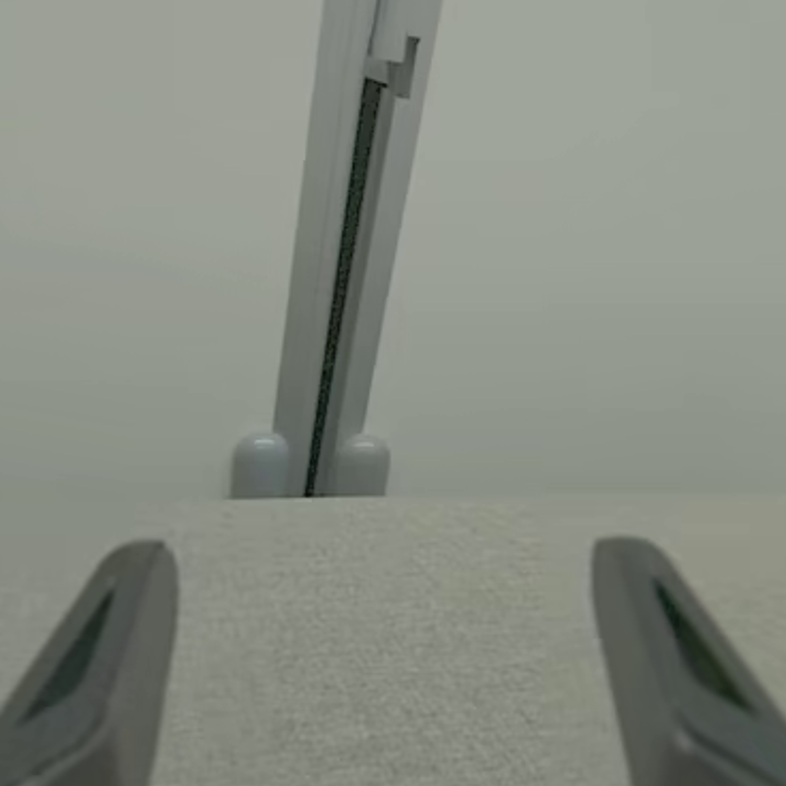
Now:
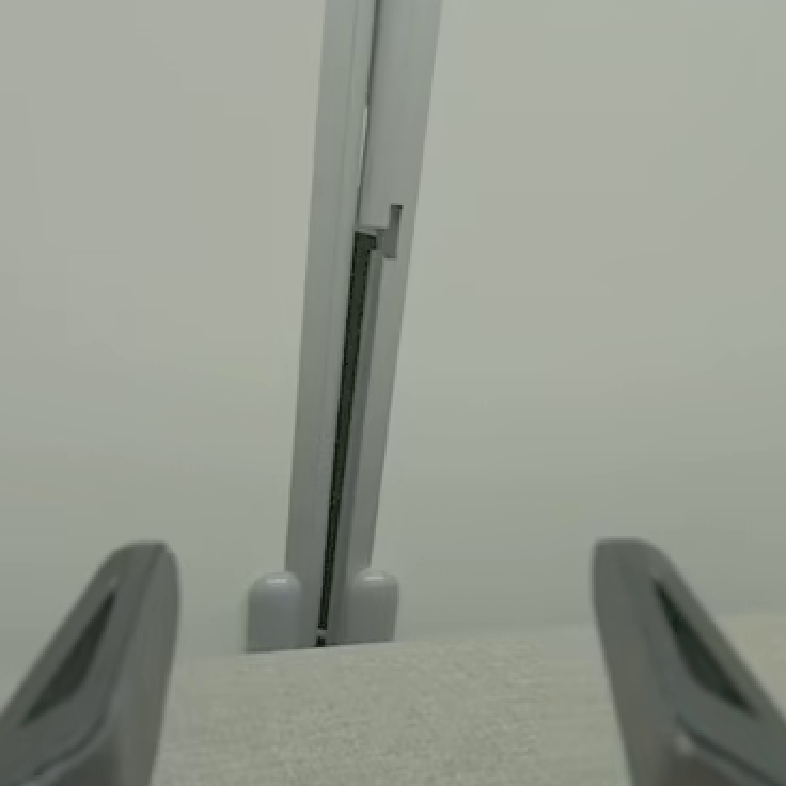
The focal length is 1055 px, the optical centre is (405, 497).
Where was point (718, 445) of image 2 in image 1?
[731, 326]
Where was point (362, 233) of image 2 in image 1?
[372, 78]
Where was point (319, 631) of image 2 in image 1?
[307, 488]
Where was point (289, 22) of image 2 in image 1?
out of view
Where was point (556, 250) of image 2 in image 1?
[579, 101]
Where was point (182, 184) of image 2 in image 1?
out of view
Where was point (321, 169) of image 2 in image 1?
out of view
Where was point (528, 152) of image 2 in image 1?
out of view
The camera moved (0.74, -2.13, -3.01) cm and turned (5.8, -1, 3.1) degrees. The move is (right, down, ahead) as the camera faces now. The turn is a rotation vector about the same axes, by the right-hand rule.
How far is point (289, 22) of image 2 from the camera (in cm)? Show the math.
Same point in image 1: out of view, so can't triangulate
Depth by eye ~ 60.6 cm
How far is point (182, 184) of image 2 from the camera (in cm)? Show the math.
Same point in image 1: out of view, so can't triangulate
Depth by eye ~ 62.3 cm
